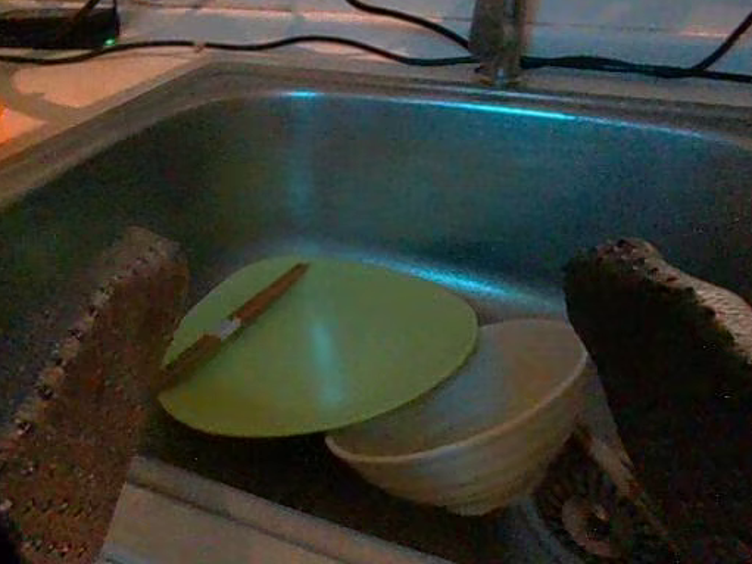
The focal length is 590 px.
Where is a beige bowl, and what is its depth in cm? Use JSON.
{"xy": [467, 446], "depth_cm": 28.2}
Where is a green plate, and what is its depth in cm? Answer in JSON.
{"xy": [362, 336], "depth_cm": 44.0}
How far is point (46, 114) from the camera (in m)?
0.45
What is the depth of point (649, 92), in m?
0.45
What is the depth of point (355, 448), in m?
0.34
